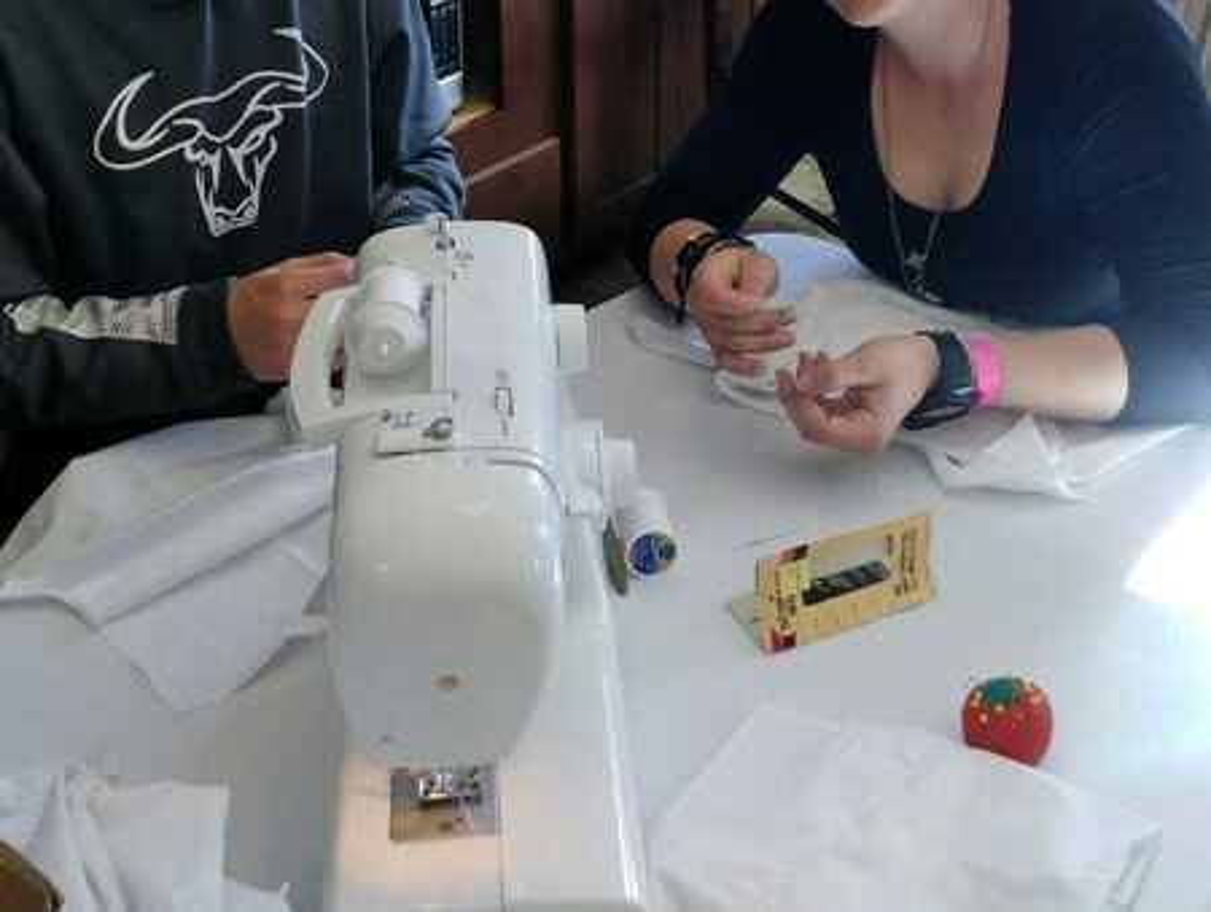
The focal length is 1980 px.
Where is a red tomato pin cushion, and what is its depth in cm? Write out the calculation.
Location: (1007, 719)
Edges: (967, 695), (1050, 741)
Size in the image = sqrt((1050 - 967)**2 + (741 - 695)**2) = 95 px
True size ~ 4.8 cm
Distance = focal length * true size / size in the image = 1980 * 4.8 / 95 = 100.0 cm
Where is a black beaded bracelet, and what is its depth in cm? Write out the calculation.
Location: (698, 256)
Edges: (679, 321), (719, 235)
Size in the image = sqrt((719 - 679)**2 + (321 - 235)**2) = 95 px
True size ~ 6.4 cm
Distance = focal length * true size / size in the image = 1980 * 6.4 / 95 = 133.4 cm
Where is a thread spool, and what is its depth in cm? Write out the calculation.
Location: (647, 534)
Edges: (641, 488), (652, 574)
Size in the image = sqrt((652 - 641)**2 + (574 - 488)**2) = 87 px
True size ~ 4.8 cm
Distance = focal length * true size / size in the image = 1980 * 4.8 / 87 = 109.2 cm
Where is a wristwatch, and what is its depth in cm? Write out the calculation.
Location: (945, 386)
Edges: (932, 426), (956, 337)
Size in the image = sqrt((956 - 932)**2 + (426 - 337)**2) = 92 px
True size ~ 5.5 cm
Distance = focal length * true size / size in the image = 1980 * 5.5 / 92 = 118.4 cm
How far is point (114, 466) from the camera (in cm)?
114.2
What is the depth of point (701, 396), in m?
1.279
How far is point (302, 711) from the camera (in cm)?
103.0
